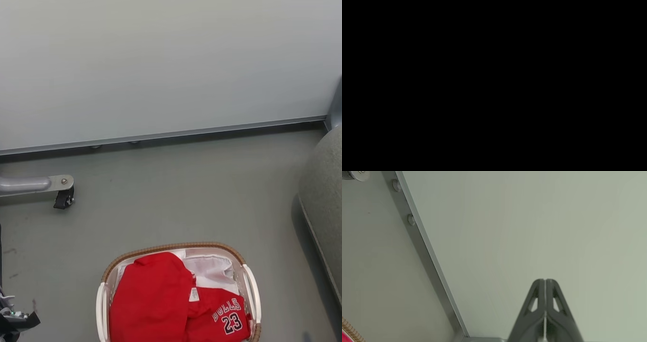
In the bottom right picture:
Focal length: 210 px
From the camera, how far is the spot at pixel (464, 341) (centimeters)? 96.0 cm.
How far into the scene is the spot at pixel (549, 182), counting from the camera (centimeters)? 52.4 cm.
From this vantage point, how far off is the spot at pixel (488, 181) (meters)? 0.573 m.
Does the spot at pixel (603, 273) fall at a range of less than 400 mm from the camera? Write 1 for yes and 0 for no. 0
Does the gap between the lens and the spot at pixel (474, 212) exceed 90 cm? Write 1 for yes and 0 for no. 0
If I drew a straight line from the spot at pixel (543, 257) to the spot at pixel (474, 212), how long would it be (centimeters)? 25.0 cm.
